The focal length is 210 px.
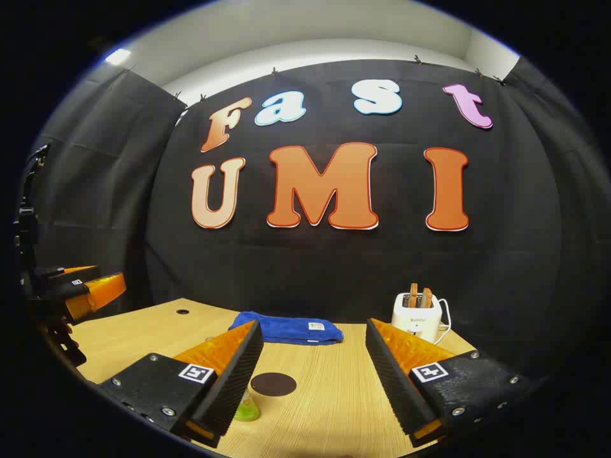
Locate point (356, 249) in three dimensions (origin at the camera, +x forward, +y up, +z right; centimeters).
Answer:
(57.3, -6.6, 14.7)

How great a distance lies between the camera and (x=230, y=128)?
76.1cm

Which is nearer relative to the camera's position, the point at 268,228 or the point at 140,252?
the point at 268,228

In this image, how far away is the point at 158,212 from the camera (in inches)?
32.66

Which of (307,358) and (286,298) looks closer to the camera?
(307,358)

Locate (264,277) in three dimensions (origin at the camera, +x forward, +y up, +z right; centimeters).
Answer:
(65.0, -18.3, -13.8)

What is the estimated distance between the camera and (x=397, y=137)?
1.785 feet

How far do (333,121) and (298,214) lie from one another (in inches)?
15.57

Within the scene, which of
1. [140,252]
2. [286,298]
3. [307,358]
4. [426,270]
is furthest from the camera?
[140,252]

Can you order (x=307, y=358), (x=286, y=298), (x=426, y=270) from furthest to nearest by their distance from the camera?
1. (x=286, y=298)
2. (x=426, y=270)
3. (x=307, y=358)

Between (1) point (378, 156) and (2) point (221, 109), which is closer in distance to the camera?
(1) point (378, 156)

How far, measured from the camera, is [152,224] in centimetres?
83.3

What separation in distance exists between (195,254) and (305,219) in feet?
1.591

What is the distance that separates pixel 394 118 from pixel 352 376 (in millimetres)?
848

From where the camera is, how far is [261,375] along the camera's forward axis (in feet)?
1.061

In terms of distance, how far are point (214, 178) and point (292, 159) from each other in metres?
0.343

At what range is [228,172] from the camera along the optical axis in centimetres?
71.3

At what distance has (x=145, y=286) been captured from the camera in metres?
0.746

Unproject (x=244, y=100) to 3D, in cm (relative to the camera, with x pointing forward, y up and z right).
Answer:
(76.7, 70.5, -30.2)

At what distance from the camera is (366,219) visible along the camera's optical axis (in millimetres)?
561

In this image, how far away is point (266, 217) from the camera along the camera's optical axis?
0.653 metres

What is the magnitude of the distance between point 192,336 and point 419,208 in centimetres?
78.7

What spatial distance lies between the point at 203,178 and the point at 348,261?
68.0cm
